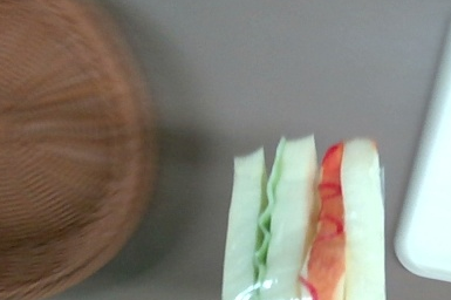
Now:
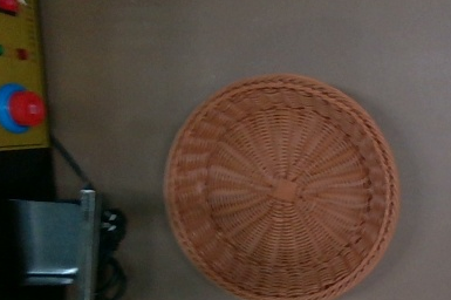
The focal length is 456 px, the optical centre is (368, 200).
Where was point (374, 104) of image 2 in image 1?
[139, 19]
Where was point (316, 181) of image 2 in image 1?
[35, 121]
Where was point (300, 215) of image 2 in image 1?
[8, 168]
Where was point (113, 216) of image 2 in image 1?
out of view
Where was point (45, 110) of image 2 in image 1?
out of view
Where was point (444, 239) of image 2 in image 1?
hidden
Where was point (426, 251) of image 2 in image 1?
[205, 246]
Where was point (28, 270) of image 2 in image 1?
out of view
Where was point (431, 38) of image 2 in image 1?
out of view
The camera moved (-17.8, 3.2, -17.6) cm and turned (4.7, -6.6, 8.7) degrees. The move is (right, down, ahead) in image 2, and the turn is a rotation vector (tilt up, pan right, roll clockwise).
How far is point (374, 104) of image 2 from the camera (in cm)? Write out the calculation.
In image 1: (139, 19)
Lens distortion: small
With the camera's turn undone = (139, 19) rotated by (-4.7, 6.6, -8.7) degrees = (186, 99)
Disparity in x = 186 - 374 = -188 px
Pixels from centre = 186 - 368 = -182 px
Depth = (focal length * move right - pixels from centre * move ahead) / disparity = (456 * (-17.8) - (-182) * (-17.6)) / (-188) = (-8116.8 - 3203.2) / (-188) = -11320 / (-188) = 60.2 cm
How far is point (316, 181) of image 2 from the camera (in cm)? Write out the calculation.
In image 1: (35, 121)
Lens distortion: small
With the camera's turn undone = (35, 121) rotated by (-4.7, 6.6, -8.7) degrees = (107, 207)
Disparity in x = 107 - 316 = -209 px
Pixels from centre = 107 - 368 = -261 px
Depth = (focal length * move right - pixels from centre * move ahead) / disparity = (456 * (-17.8) - (-261) * (-17.6)) / (-209) = (-8116.8 - 4593.6) / (-209) = -12710.4 / (-209) = 60.8 cm
